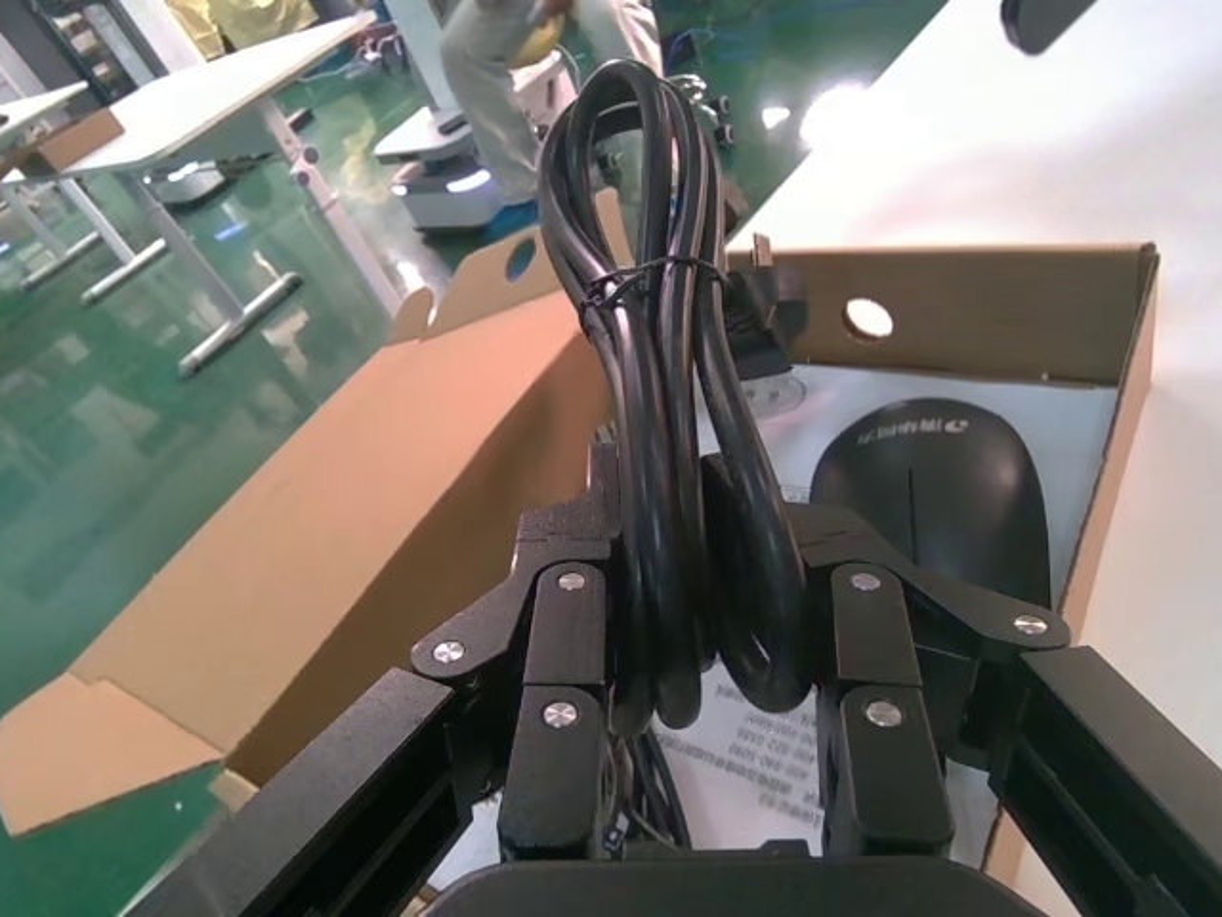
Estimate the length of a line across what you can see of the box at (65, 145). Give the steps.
Actual size ≈ 22.4 cm
Edges: (22, 170), (115, 118)
Apparent size = √((115 − 22)² + (170 − 118)²) = 107 px
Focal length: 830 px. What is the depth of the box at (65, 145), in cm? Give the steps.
Depth = focal length × actual size / apparent size = 830 × 22.4 / 107 = 173.8 cm
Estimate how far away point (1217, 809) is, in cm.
7.9
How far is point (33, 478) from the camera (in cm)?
244.2
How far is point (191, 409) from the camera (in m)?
2.343
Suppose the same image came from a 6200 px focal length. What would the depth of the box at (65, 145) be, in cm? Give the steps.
Depth = focal length × actual size / apparent size = 6200 × 22.4 / 107 = 1297.9 cm
